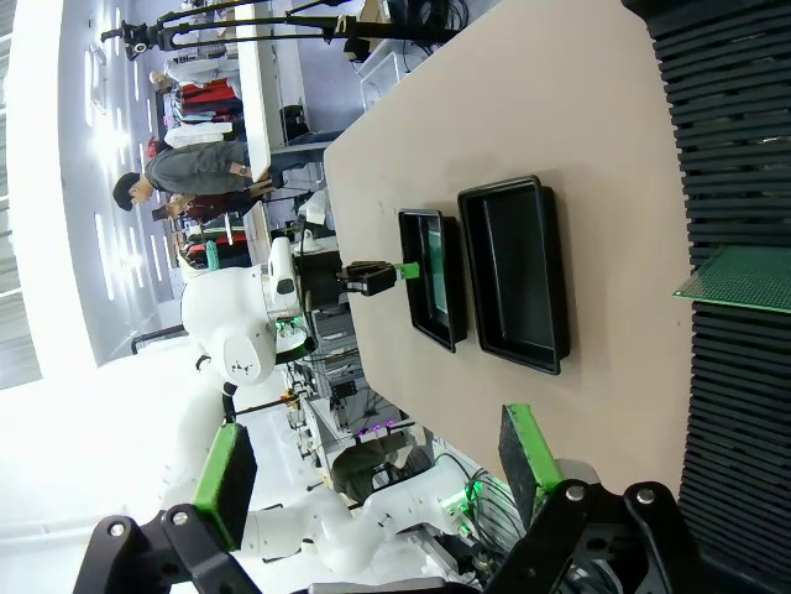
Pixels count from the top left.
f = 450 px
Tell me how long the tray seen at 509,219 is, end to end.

Maybe 19.0 cm.

